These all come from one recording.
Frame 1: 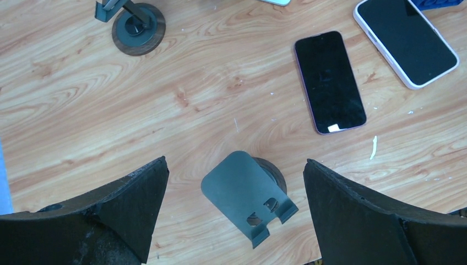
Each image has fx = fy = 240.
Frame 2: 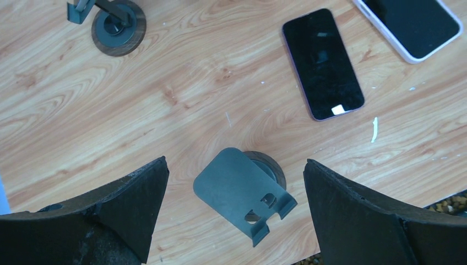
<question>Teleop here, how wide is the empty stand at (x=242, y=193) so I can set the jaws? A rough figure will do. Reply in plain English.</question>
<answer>I'd say 93 millimeters.</answer>
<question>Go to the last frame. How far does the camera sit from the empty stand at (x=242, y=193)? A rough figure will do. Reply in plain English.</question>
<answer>Somewhere near 259 millimeters.</answer>
